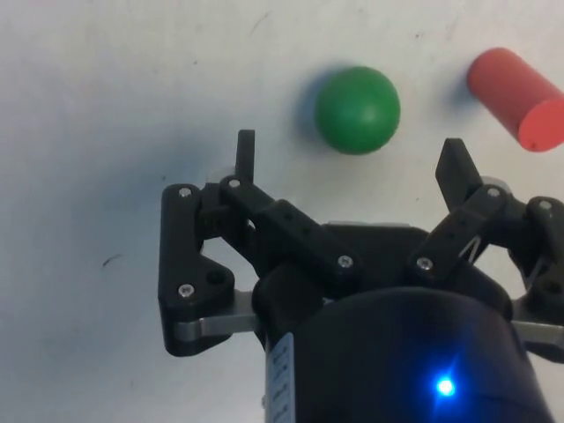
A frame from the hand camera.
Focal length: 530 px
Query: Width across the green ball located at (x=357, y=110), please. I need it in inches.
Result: 1.7 inches
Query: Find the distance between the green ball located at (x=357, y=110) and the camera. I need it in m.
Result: 0.258 meters
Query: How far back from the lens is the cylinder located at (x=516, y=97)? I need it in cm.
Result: 25.5 centimeters
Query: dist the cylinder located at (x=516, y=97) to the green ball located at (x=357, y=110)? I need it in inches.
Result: 2.9 inches
